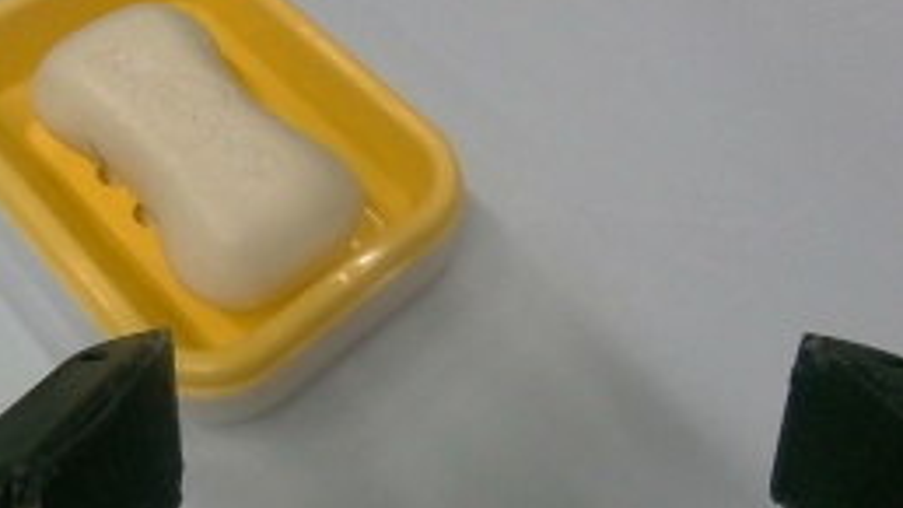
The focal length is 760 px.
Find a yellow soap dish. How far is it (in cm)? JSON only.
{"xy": [250, 352], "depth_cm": 16.5}
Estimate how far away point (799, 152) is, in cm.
24.7
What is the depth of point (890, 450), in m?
0.074
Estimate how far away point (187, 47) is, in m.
0.192
